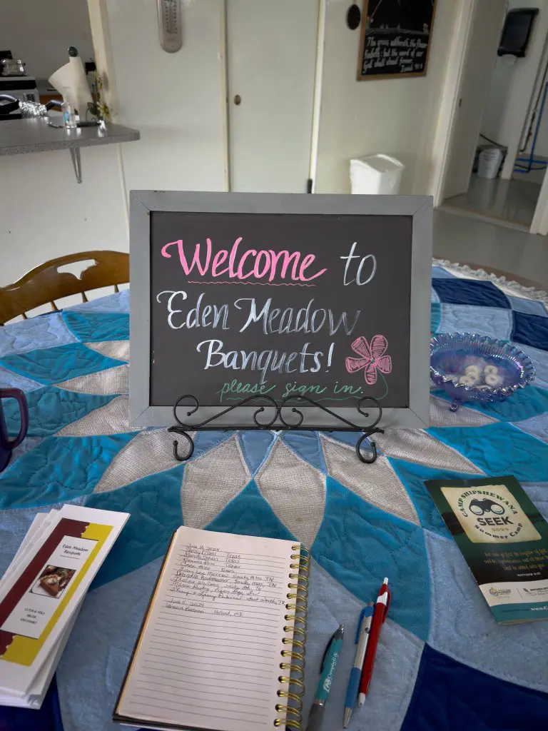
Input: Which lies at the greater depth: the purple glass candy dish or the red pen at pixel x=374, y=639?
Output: The purple glass candy dish
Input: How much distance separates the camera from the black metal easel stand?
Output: Around 0.868m
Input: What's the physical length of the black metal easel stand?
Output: Around 0.252m
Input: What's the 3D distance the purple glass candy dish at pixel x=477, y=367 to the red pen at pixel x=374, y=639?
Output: Around 0.476m
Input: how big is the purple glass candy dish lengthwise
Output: Around 0.153m
